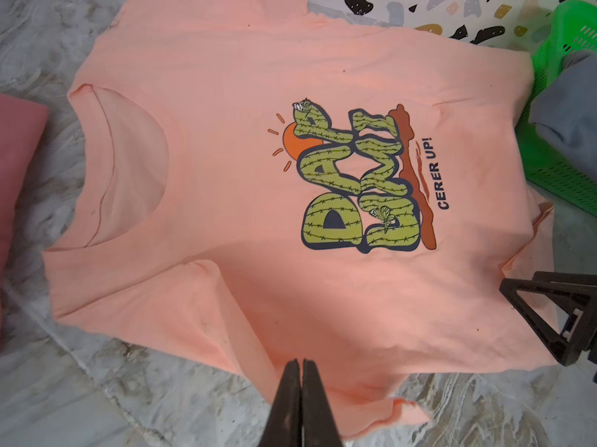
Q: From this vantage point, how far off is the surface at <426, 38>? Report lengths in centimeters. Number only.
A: 42.7
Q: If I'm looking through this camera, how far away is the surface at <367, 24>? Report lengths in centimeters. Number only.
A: 41.1
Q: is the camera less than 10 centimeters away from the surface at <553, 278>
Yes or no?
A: No
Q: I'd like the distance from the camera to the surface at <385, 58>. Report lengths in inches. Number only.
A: 15.5
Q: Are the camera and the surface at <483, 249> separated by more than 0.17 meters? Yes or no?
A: Yes
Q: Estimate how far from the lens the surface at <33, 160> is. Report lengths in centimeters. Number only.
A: 25.4
